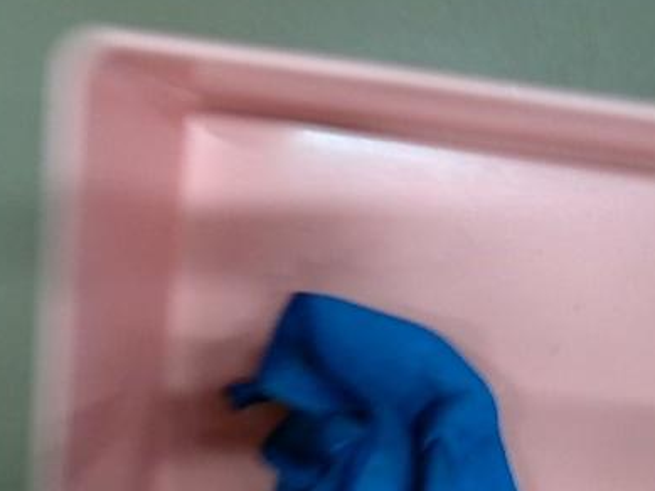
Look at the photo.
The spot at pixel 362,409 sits twenty-six centimetres from the camera.
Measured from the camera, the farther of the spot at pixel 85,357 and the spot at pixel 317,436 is the spot at pixel 317,436.
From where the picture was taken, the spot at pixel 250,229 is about twenty-eight centimetres away.
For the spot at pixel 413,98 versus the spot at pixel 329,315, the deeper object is the spot at pixel 329,315.
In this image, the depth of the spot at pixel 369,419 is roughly twenty-six centimetres.
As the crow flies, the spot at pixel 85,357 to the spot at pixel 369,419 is eleven centimetres.
